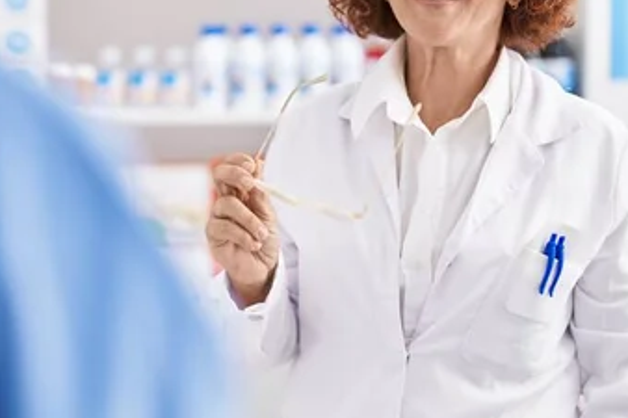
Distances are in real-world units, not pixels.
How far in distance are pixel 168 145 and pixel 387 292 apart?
170cm

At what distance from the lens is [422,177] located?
191 centimetres

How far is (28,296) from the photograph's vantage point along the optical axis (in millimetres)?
373

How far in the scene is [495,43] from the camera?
2.04 meters

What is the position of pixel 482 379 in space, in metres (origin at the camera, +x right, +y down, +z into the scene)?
(0.22, 0.22, 1.87)

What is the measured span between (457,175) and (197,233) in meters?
1.33

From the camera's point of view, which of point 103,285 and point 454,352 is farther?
point 454,352

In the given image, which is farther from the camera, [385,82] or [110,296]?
[385,82]

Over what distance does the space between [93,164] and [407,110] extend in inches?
61.8

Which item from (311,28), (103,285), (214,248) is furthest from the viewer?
(311,28)

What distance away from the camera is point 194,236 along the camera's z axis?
319cm

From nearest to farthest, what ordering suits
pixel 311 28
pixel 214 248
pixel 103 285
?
pixel 103 285 < pixel 214 248 < pixel 311 28

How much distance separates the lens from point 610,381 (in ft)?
6.12

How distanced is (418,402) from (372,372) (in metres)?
0.07

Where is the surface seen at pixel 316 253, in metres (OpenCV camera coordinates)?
(0.00, 0.06, 1.94)

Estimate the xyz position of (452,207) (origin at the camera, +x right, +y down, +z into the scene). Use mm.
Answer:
(183, -3, 1916)

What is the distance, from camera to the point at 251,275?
73.0 inches

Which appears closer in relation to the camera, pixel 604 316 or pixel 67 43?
pixel 604 316

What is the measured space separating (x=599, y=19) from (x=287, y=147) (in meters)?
1.36

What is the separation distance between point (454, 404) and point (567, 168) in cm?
34

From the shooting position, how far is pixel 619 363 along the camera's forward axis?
1857 millimetres

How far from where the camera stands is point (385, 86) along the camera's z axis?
1968 mm

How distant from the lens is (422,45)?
1.99 m
